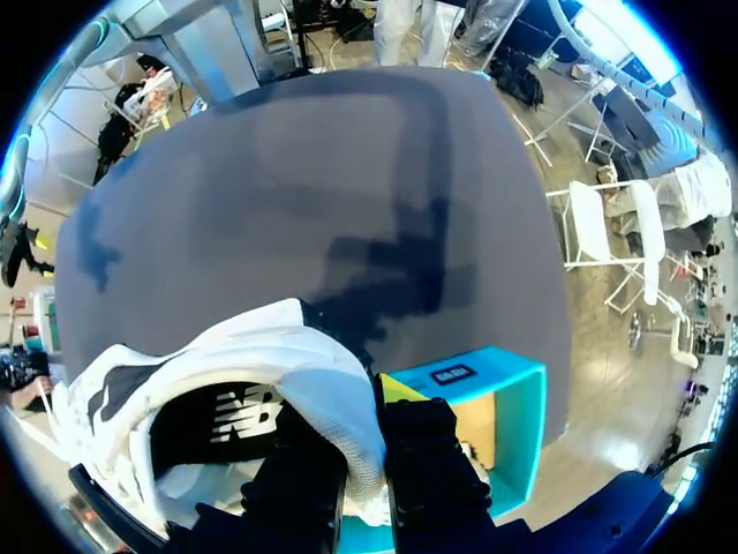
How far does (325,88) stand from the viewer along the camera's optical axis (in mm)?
397

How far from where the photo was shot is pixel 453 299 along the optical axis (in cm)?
38.3

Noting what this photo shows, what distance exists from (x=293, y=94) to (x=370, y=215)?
341 mm

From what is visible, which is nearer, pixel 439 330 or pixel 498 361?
pixel 498 361

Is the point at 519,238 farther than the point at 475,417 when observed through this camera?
Yes

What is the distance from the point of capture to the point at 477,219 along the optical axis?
393mm

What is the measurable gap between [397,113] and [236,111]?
35.2 cm

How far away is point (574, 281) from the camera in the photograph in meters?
1.226

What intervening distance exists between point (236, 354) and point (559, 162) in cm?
220.1

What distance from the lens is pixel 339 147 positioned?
0.389 metres

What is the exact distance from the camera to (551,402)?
1.252ft

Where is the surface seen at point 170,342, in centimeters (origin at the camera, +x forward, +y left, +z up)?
(35.2, 38.5, -11.6)

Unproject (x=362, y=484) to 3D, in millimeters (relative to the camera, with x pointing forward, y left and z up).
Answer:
(66, 2, -72)

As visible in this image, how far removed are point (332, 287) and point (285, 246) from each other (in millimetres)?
103

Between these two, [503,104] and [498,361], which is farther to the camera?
[503,104]

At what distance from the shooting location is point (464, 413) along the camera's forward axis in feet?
1.195

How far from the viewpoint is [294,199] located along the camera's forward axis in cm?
37.9

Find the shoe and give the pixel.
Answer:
(230,392)
